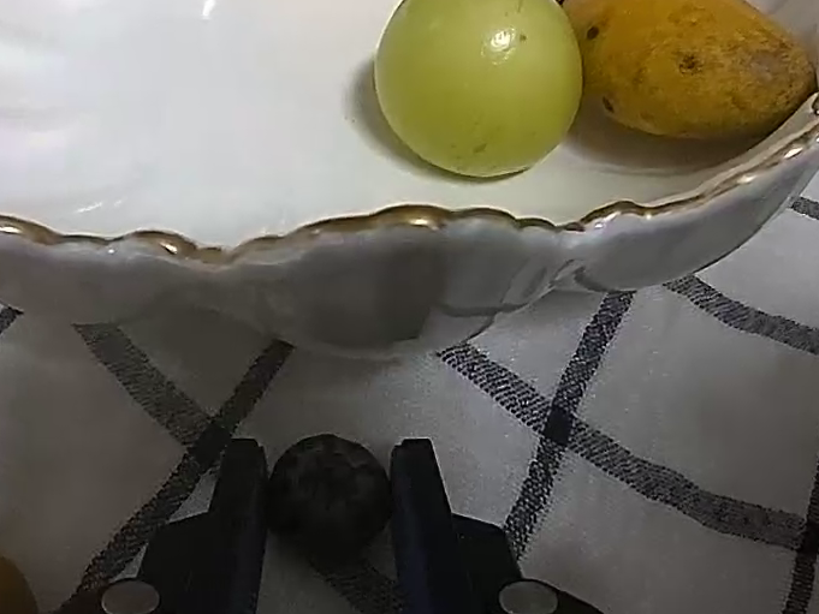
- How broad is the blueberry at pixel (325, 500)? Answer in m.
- 0.021 meters
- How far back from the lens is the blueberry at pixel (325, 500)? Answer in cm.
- 11.8 centimeters
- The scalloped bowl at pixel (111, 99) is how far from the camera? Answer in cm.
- 19.9 centimeters
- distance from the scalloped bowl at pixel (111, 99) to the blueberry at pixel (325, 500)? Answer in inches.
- 5.2 inches
